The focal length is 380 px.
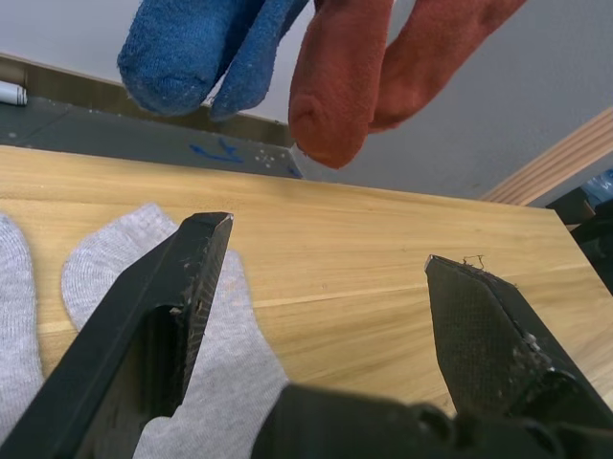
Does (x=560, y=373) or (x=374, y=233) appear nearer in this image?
(x=560, y=373)

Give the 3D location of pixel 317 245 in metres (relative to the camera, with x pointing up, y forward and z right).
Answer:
(-0.013, 0.335, 0.011)

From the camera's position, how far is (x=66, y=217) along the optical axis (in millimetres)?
226

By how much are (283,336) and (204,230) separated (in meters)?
0.20

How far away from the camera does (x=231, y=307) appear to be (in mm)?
247

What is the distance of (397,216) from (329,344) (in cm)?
18.3

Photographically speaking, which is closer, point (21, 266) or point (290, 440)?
point (290, 440)

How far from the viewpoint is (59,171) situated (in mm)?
241

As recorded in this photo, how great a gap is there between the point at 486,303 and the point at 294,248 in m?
0.25

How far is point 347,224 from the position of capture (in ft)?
1.21

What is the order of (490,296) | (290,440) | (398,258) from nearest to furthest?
1. (290,440)
2. (490,296)
3. (398,258)

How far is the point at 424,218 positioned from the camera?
1.402 feet

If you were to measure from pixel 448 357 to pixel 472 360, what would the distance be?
10 mm

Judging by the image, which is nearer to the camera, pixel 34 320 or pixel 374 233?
pixel 34 320

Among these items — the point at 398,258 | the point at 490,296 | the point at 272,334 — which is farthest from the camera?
the point at 398,258

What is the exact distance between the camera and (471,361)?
0.257ft

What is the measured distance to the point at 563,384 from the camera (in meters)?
0.06

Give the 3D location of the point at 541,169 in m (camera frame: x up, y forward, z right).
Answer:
(0.130, 0.798, 0.507)

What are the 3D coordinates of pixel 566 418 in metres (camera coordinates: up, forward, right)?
(-0.031, 0.061, 0.043)

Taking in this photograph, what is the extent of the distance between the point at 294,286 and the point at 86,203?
0.513 feet

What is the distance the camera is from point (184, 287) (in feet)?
0.21

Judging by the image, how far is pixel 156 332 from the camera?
63 mm

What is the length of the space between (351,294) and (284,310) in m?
0.07
